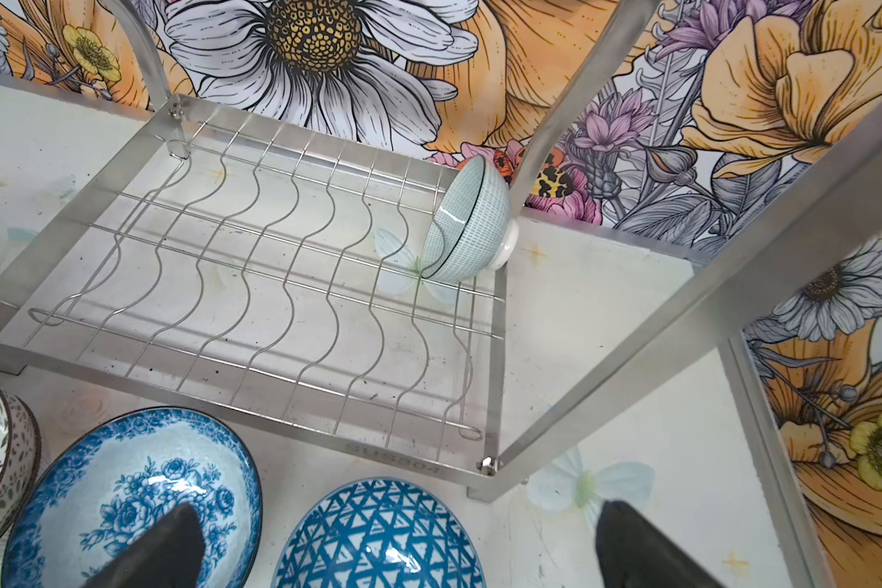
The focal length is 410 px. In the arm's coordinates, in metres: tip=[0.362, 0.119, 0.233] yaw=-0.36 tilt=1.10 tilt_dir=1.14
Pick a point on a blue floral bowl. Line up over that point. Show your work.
Blue floral bowl: at (132, 506)
Where the gripper would land: (354, 573)
Gap right in the image ≈ -0.137 m
Gap up in the image ≈ 0.033 m
Image right, in the arm's axes = (cos(yaw), sin(yaw)) = (cos(-0.36), sin(-0.36)) = (0.936, -0.352)
Image up, in the arm's axes = (-sin(yaw), cos(yaw)) = (0.352, 0.936)
Move = gap right × image right + gap up × image up = -0.137 × (0.936, -0.352) + 0.033 × (0.352, 0.936) = (-0.117, 0.079) m
New position = tip + move = (0.362, 0.119) + (-0.117, 0.079) = (0.245, 0.198) m
Distance to move = √((-0.117)² + 0.079²) = 0.141 m
Lined up before moving (within 0.02 m)? 0.141 ≥ 0.02, so no
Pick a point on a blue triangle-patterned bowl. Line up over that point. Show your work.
Blue triangle-patterned bowl: at (376, 562)
Where the gripper would land: (354, 573)
Gap right in the image ≈ 0.013 m
Gap up in the image ≈ 0.005 m
Image right, in the arm's axes = (cos(yaw), sin(yaw)) = (cos(-0.36), sin(-0.36)) = (0.936, -0.352)
Image up, in the arm's axes = (-sin(yaw), cos(yaw)) = (0.352, 0.936)
Move = gap right × image right + gap up × image up = 0.013 × (0.936, -0.352) + 0.005 × (0.352, 0.936) = (0.014, 0.000) m
New position = tip + move = (0.362, 0.119) + (0.014, 0.000) = (0.376, 0.119) m
Distance to move = √(0.014² + 0.000²) = 0.014 m
Lined up before moving (within 0.02 m)? 0.014 < 0.02, so yes
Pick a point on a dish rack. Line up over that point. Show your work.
Dish rack: at (271, 285)
Where the gripper would land: (354, 573)
Gap right in the image ≈ -0.090 m
Gap up in the image ≈ 0.222 m
Image right, in the arm's axes = (cos(yaw), sin(yaw)) = (cos(-0.36), sin(-0.36)) = (0.936, -0.352)
Image up, in the arm's axes = (-sin(yaw), cos(yaw)) = (0.352, 0.936)
Move = gap right × image right + gap up × image up = -0.090 × (0.936, -0.352) + 0.222 × (0.352, 0.936) = (-0.006, 0.239) m
New position = tip + move = (0.362, 0.119) + (-0.006, 0.239) = (0.356, 0.358) m
Distance to move = √((-0.006)² + 0.239²) = 0.239 m
Lined up before moving (within 0.02 m)? 0.239 ≥ 0.02, so no
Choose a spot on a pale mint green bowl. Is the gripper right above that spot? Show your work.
Pale mint green bowl: at (469, 224)
Where the gripper would land: (354, 573)
Gap right in the image ≈ 0.073 m
Gap up in the image ≈ 0.208 m
Image right, in the arm's axes = (cos(yaw), sin(yaw)) = (cos(-0.36), sin(-0.36)) = (0.936, -0.352)
Image up, in the arm's axes = (-sin(yaw), cos(yaw)) = (0.352, 0.936)
Move = gap right × image right + gap up × image up = 0.073 × (0.936, -0.352) + 0.208 × (0.352, 0.936) = (0.142, 0.169) m
New position = tip + move = (0.362, 0.119) + (0.142, 0.169) = (0.504, 0.288) m
Distance to move = √(0.142² + 0.169²) = 0.221 m
Lined up (within 0.02 m)? 0.221 ≥ 0.02, so no
